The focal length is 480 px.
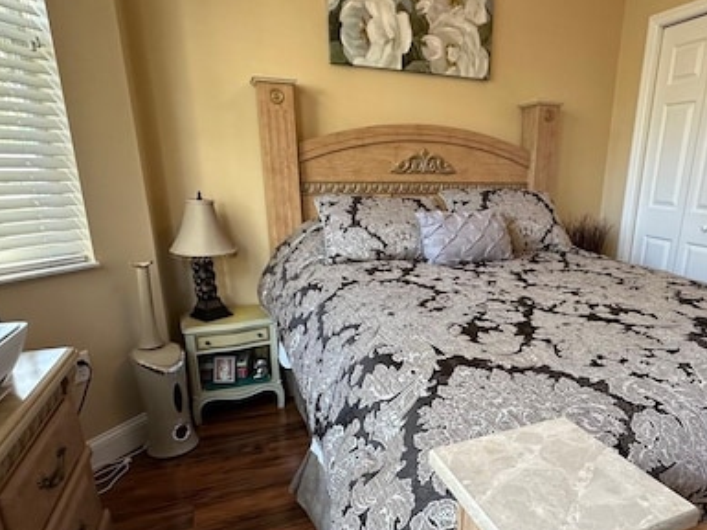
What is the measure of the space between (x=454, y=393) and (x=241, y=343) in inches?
62.6

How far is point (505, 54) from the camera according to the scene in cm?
285

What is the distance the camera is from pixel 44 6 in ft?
6.30

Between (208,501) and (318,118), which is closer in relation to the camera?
(208,501)

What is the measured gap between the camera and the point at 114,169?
6.81 feet

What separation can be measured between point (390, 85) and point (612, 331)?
1.94 metres

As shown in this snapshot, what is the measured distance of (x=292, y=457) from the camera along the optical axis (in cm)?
201

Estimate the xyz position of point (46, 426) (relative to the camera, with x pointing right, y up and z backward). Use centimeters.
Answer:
(-72, -40, -124)

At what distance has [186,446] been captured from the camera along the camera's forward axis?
211cm

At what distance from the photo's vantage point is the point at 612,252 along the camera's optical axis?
125 inches

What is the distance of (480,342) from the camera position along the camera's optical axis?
1.16 m

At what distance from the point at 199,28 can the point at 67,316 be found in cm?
138

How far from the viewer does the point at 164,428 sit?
2.05 m

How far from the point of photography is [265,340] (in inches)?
93.4

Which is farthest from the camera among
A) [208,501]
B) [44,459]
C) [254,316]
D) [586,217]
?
[586,217]

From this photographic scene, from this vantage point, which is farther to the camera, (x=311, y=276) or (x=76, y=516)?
(x=311, y=276)

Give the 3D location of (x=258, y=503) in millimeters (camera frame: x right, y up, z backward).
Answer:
(-338, -883, -1737)

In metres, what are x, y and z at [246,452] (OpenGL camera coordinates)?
(-0.44, -0.82, -2.09)

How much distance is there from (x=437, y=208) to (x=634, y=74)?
172cm

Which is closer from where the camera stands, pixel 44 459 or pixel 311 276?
pixel 44 459

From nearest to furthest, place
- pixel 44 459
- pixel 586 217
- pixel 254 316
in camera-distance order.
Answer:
pixel 44 459, pixel 254 316, pixel 586 217

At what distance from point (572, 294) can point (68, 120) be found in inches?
74.9

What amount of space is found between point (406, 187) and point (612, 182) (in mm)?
1559
